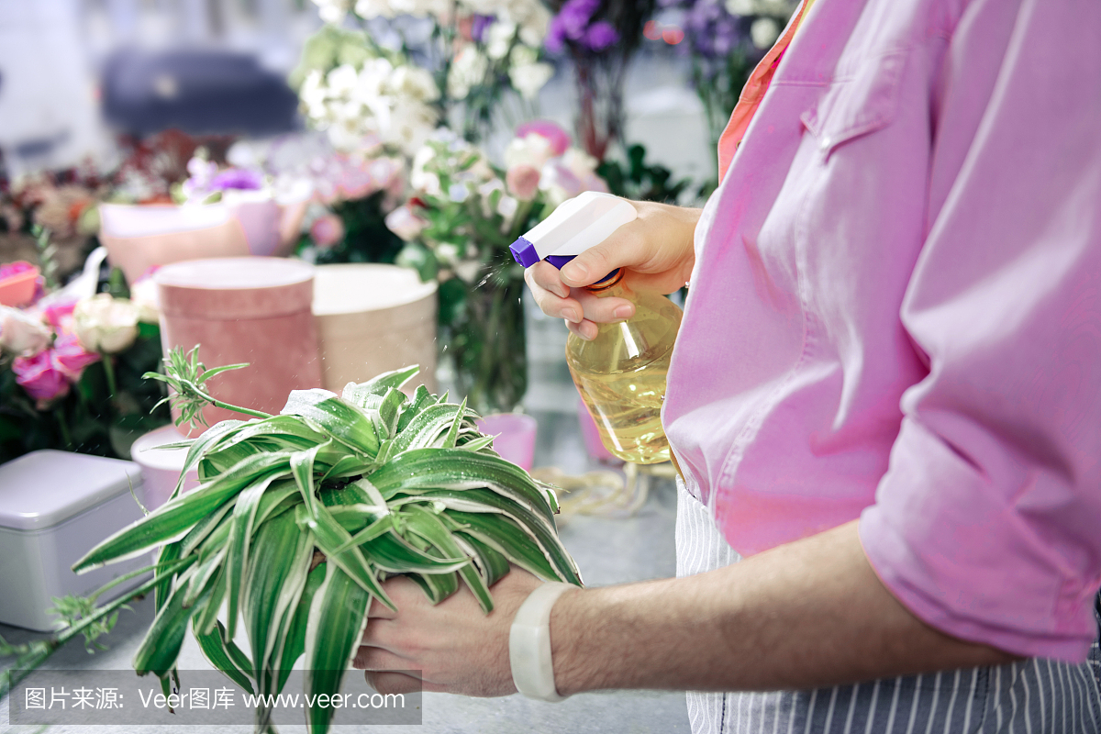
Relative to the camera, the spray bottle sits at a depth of 77.9 cm.
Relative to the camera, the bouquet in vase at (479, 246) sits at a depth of 132.1 cm.
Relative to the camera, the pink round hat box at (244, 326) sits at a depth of 90.2 cm.
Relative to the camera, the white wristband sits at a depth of 56.3 cm.
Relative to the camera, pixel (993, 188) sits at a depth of 47.6 cm.
